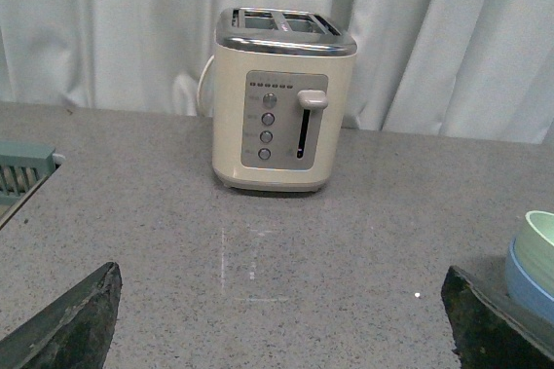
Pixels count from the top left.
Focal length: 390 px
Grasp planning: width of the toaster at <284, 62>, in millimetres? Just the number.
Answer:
144
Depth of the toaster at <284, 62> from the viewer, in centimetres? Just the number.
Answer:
39.2
